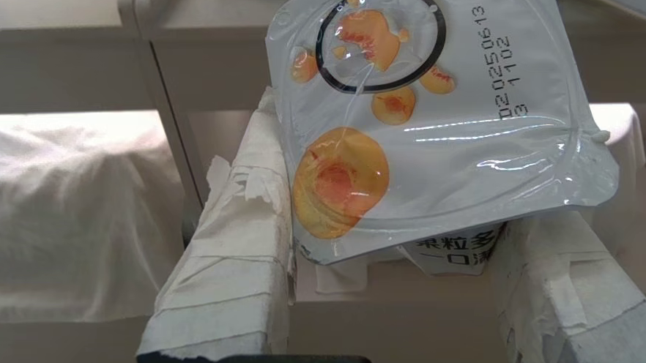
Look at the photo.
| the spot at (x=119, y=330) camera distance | 0.827 m |
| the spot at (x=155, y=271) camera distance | 0.778 m |
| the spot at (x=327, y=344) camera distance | 0.879 m |
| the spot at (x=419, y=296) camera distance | 0.785 m |
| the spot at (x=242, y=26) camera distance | 0.433 m |
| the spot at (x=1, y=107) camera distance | 0.518 m |
